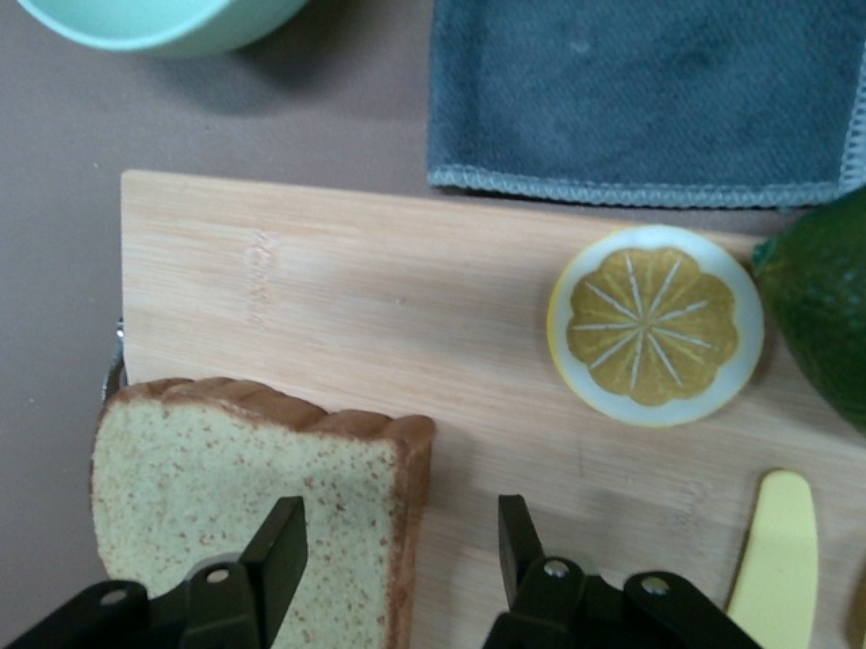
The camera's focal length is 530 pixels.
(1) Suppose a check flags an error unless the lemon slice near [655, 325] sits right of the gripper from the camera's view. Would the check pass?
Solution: Yes.
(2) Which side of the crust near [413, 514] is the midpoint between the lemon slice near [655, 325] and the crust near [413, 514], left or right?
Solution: Right.
